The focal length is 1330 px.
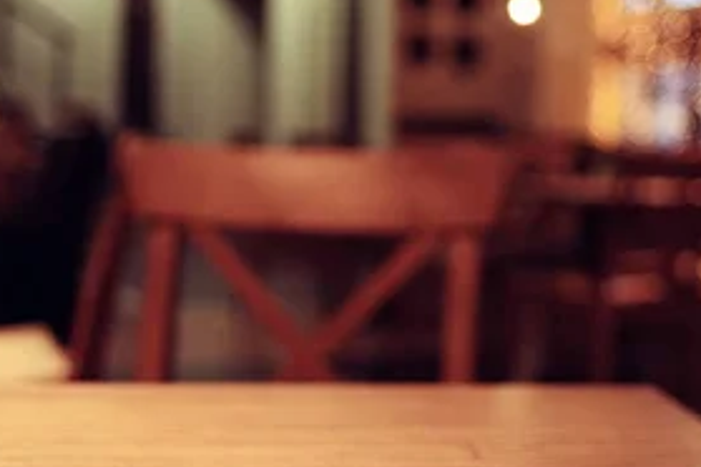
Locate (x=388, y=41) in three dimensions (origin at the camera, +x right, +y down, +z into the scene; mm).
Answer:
(314, -1587, 11022)

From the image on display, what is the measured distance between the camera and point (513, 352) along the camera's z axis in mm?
5061

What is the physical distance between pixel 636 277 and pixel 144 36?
342 inches

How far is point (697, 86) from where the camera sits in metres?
11.5

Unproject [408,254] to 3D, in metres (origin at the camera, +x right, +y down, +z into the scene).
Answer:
(0.07, 0.03, 1.60)

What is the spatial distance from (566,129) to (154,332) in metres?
10.6

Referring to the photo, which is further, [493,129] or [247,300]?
[493,129]

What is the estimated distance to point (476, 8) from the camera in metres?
11.7

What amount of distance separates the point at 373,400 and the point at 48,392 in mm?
261

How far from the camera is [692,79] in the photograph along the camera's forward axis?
11632mm

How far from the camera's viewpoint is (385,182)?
1627 mm

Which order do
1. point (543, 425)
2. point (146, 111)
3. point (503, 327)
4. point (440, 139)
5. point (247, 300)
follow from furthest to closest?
point (146, 111), point (440, 139), point (503, 327), point (247, 300), point (543, 425)

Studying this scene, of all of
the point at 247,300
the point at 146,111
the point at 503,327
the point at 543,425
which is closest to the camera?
the point at 543,425

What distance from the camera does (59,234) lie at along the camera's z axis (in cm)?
407

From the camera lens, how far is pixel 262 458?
890 mm

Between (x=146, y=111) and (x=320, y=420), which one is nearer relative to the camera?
(x=320, y=420)

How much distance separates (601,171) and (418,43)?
548cm

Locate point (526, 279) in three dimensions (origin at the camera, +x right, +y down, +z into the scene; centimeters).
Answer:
(65, 17, 491)

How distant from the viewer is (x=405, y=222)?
1.61 m

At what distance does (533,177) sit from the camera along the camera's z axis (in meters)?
5.44

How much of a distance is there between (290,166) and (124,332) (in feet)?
14.4

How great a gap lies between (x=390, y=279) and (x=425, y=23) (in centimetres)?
1019

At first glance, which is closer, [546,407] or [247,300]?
[546,407]
